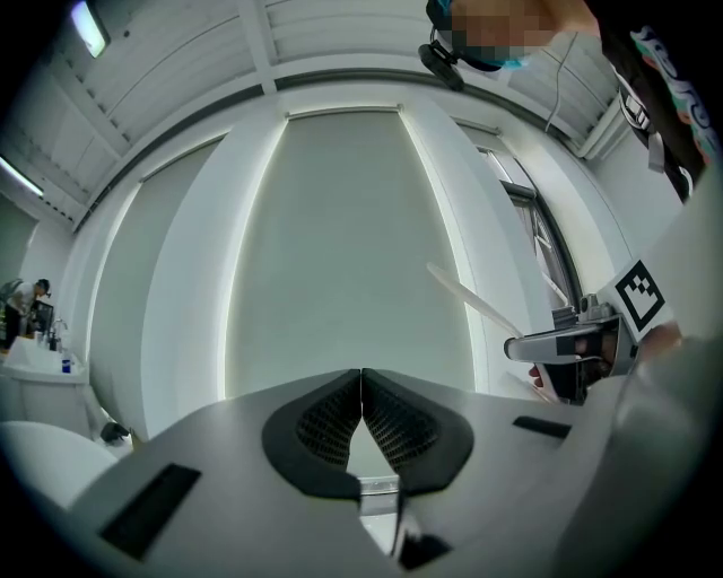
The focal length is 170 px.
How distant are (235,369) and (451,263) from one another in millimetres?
793

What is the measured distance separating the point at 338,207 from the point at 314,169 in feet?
0.90

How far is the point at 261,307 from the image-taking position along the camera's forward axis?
49.7 centimetres

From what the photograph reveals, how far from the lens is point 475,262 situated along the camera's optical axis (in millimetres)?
455

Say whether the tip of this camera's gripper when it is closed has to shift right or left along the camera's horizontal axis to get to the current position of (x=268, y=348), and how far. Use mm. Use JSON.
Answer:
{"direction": "left", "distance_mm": 292}

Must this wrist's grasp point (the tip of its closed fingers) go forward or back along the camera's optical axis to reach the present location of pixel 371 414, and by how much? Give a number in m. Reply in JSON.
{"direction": "back", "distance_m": 0.018}

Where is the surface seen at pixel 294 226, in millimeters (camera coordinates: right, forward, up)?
(-248, 580, 225)

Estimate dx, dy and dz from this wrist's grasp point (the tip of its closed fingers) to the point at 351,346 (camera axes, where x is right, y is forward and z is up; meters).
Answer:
(-0.037, 0.356, -0.112)

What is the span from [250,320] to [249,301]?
6.1 centimetres

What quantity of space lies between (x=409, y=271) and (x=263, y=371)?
54.9 centimetres

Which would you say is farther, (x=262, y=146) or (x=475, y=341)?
(x=262, y=146)

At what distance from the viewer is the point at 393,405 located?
7.4cm

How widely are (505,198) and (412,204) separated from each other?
1.067 feet

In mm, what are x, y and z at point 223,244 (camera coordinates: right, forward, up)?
(-497, 502, 155)

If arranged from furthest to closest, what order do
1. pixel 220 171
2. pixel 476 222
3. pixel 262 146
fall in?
pixel 262 146, pixel 220 171, pixel 476 222

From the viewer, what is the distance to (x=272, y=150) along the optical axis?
2.429ft

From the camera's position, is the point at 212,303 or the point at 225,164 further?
the point at 225,164

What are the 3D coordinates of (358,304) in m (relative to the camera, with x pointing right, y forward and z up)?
(-0.010, 0.499, -0.049)

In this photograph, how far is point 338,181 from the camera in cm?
64.6

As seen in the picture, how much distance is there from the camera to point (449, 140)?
48.7 cm

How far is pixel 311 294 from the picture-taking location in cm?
50.8

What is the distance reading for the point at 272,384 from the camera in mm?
433

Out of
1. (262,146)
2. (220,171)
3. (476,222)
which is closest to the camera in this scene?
(476,222)

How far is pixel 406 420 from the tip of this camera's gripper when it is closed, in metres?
0.05

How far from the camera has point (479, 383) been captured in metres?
0.41

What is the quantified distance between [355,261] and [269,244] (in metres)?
0.32
